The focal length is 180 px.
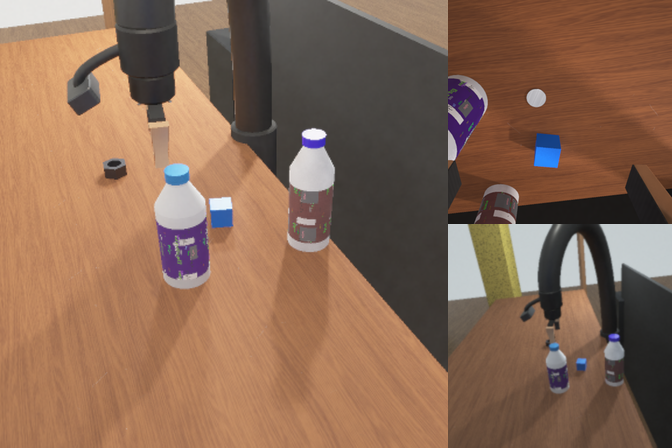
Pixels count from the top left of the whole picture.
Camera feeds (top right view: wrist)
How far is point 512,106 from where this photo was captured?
0.775 ft

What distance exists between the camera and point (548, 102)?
23.9cm

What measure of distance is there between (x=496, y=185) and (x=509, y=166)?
1.79 inches

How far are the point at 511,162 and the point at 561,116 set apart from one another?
11.1 centimetres

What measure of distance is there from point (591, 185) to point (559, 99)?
170mm

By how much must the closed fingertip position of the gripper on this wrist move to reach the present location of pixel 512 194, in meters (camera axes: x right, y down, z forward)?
(-0.069, 0.099, 0.188)

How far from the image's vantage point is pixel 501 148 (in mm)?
264

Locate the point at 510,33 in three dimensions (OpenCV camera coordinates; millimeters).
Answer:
(-55, -87, 197)

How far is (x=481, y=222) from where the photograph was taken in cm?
24.0

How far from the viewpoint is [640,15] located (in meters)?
0.20

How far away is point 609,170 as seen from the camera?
0.30 m

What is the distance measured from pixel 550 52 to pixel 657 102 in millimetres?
158

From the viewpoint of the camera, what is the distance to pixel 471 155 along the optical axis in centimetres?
26.6

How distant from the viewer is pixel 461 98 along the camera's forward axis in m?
0.17

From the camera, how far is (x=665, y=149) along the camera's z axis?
292 mm

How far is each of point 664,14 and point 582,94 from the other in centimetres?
12.3

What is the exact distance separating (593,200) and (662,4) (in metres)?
0.64

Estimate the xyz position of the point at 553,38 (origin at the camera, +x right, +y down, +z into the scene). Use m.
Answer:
(-0.007, -0.083, 0.204)

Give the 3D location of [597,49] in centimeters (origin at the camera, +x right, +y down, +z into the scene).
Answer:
(4.4, -7.3, 21.4)
